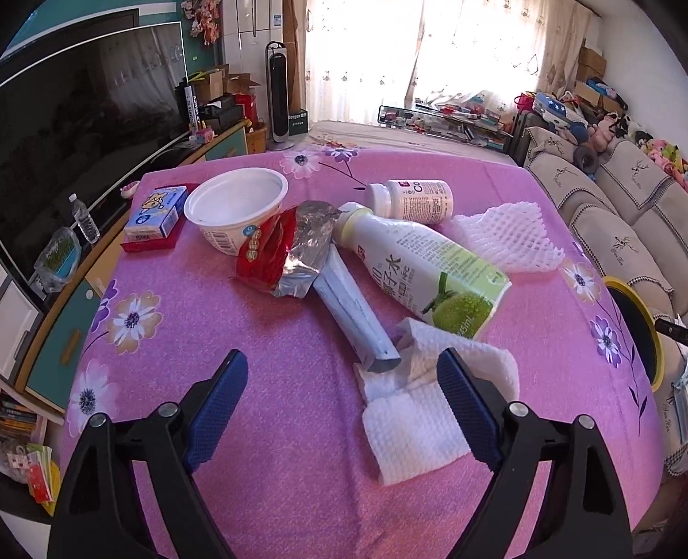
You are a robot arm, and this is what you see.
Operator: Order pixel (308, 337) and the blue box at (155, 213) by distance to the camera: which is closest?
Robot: pixel (308, 337)
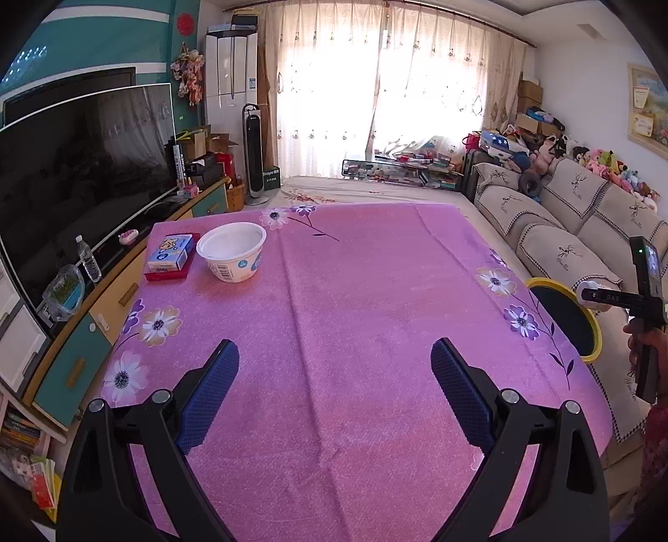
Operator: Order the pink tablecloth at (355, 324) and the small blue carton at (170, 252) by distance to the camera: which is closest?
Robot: pink tablecloth
